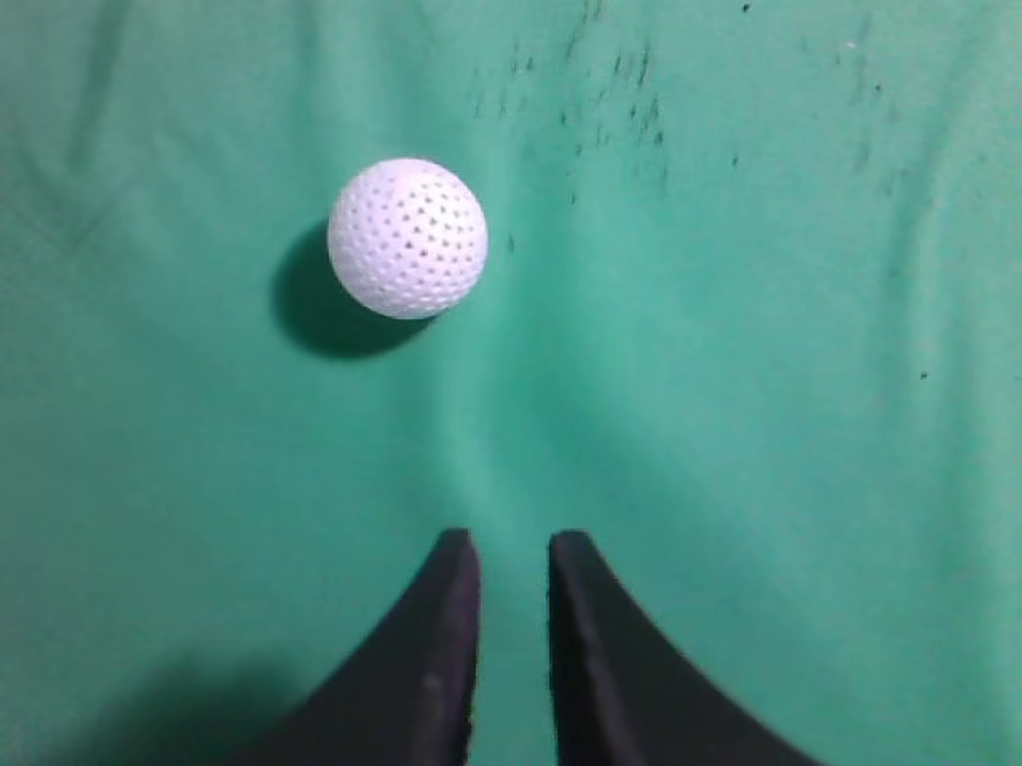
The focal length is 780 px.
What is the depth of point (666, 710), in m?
0.071
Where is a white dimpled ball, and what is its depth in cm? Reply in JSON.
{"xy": [406, 238], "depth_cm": 18.0}
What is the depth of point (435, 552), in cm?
10.5
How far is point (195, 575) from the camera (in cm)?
21.9
